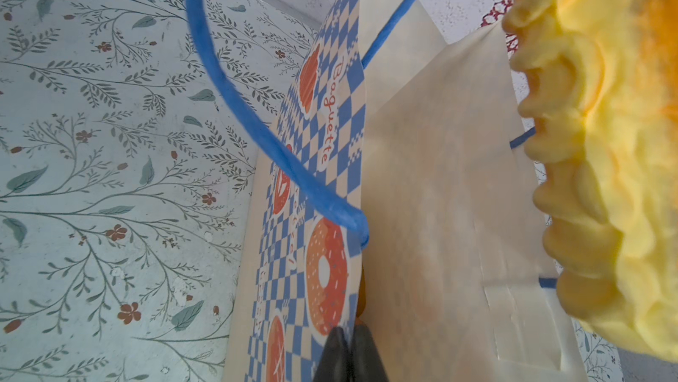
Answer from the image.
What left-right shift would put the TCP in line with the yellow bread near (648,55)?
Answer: 7.8 cm right
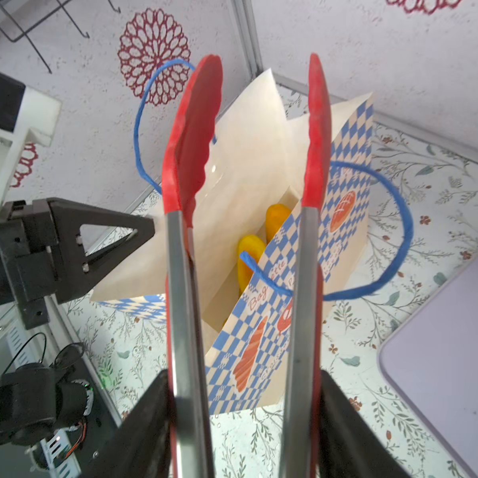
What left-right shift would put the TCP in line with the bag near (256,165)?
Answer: 1.8 cm right
